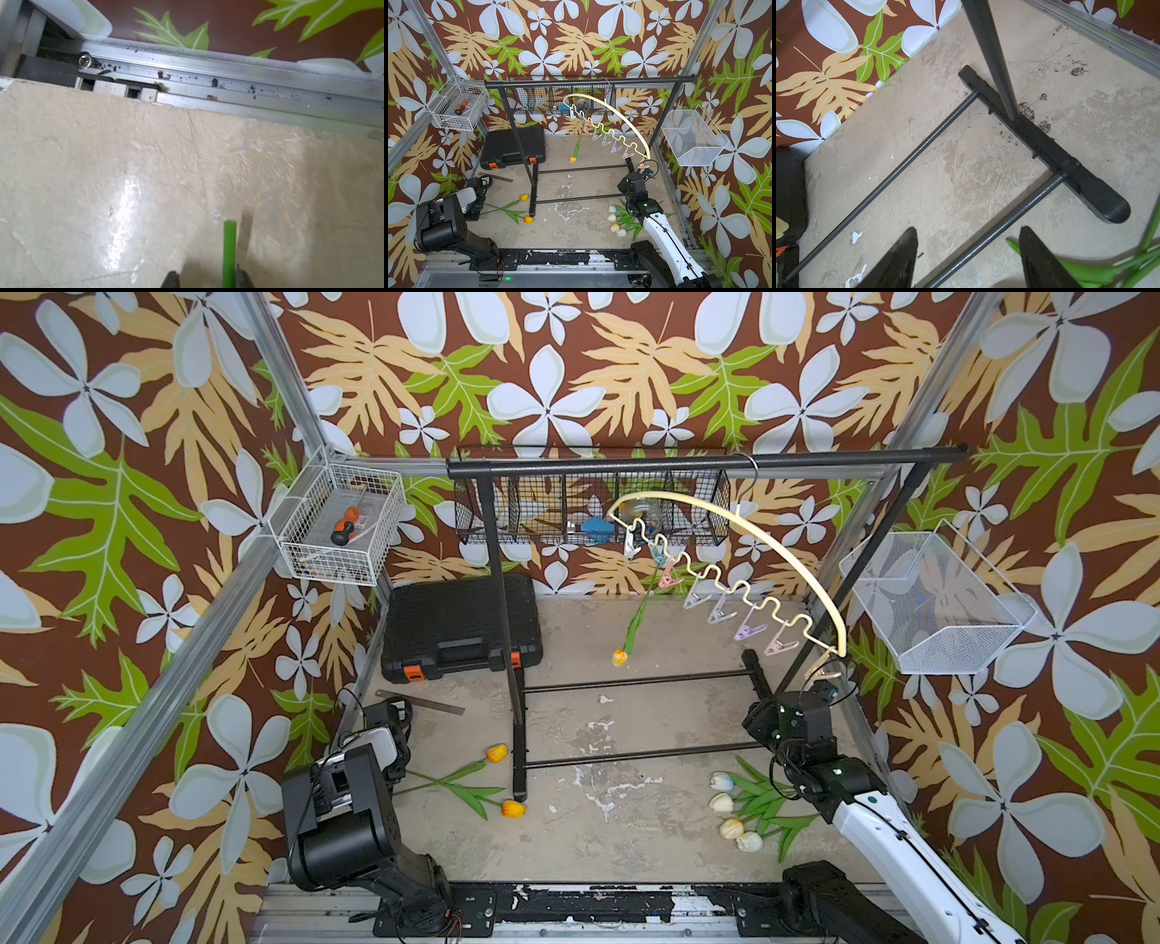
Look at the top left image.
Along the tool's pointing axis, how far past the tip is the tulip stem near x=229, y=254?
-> 0.2 inches
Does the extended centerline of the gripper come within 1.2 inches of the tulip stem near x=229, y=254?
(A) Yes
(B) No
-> A
